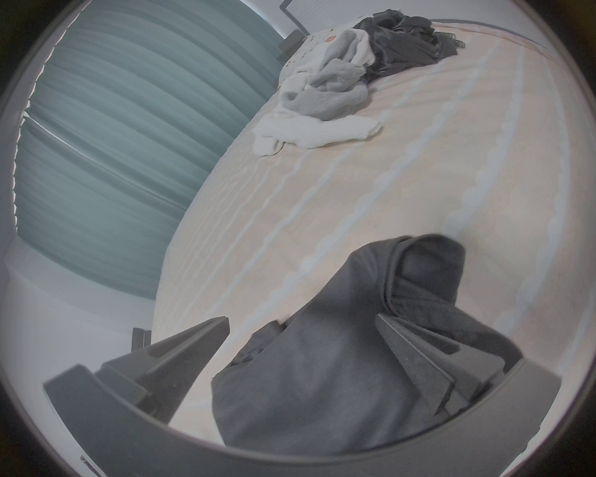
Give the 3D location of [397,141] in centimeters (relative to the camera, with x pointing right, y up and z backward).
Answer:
(11.4, 11.2, -14.9)

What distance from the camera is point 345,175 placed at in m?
0.181

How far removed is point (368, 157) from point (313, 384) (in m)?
0.229

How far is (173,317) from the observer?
1.441 feet

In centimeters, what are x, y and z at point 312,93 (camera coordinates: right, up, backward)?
(2.3, 22.8, -20.0)

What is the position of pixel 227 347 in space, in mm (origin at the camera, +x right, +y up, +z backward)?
(-107, -164, -204)

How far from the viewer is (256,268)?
0.224 metres

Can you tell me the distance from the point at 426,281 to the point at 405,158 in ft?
0.408

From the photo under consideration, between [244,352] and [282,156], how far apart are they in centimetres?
33.6

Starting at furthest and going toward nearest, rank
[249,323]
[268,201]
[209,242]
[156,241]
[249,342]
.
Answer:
[156,241], [209,242], [268,201], [249,323], [249,342]

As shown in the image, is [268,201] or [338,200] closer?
[338,200]

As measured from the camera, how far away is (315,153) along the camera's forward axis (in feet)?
0.782

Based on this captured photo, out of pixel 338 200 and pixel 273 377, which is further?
pixel 338 200

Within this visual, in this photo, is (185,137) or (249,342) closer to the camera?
(249,342)

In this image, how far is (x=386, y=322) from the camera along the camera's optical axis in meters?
0.076

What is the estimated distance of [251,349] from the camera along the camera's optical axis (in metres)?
0.149

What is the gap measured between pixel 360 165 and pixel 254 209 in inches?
7.89

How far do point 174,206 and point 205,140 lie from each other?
66.7cm

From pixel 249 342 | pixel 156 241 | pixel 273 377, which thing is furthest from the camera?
pixel 156 241

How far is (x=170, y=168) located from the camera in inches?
42.01

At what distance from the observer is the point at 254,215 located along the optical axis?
11.27 inches

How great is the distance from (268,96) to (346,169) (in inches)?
55.90

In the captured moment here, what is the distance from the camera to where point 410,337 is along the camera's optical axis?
57mm
